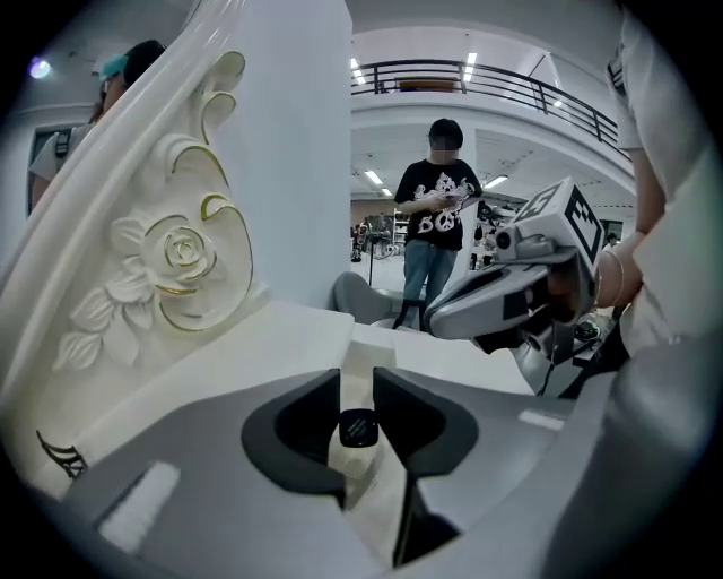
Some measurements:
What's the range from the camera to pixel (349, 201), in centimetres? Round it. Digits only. 61
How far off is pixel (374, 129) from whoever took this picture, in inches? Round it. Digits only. 89
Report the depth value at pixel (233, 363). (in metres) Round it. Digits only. 0.13
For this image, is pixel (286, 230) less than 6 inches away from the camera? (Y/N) N.
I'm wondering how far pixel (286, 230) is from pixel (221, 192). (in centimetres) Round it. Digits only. 16
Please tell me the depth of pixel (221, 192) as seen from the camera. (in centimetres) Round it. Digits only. 13
